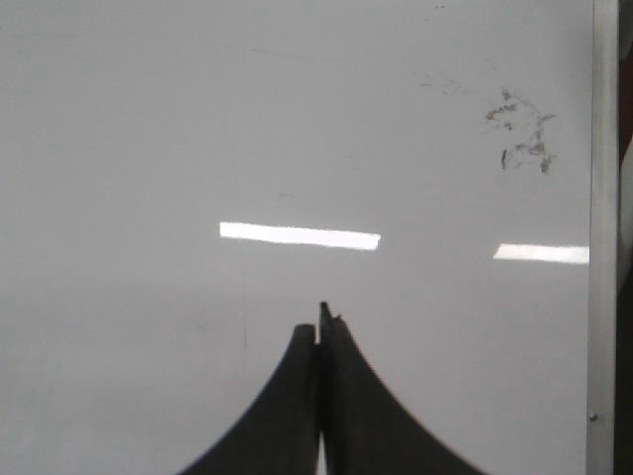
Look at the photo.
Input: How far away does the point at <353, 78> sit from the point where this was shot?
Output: 340 mm
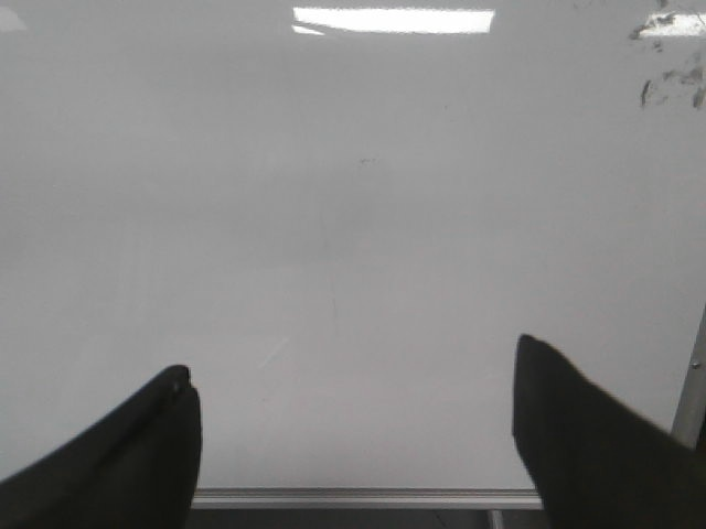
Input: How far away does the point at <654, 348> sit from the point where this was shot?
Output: 362 mm
